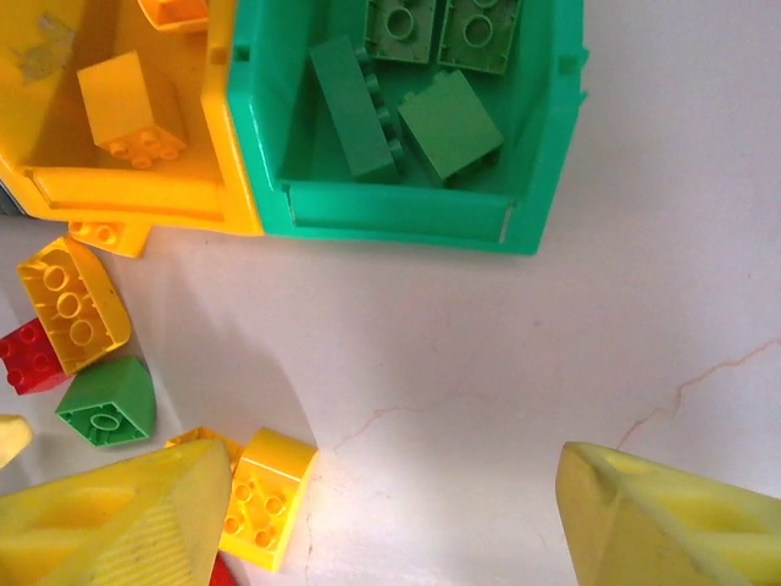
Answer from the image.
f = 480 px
If the image were rotated a full 360 degrees, which side would the yellow bin at <136, 206> be on, right or left?
left
If the camera swivels sideways, in which direction, right or left, is the yellow bin at <136, 206> lost before it is ever centred?
right
